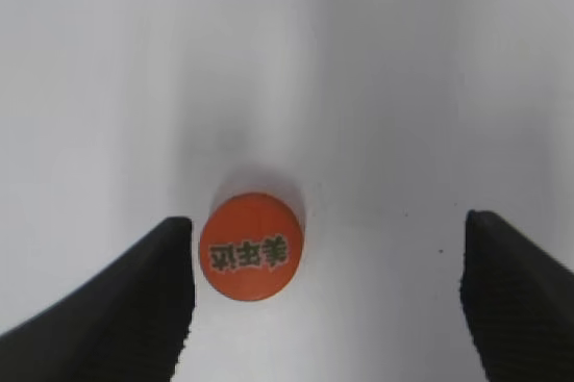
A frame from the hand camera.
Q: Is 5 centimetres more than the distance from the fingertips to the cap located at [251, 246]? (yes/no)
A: yes
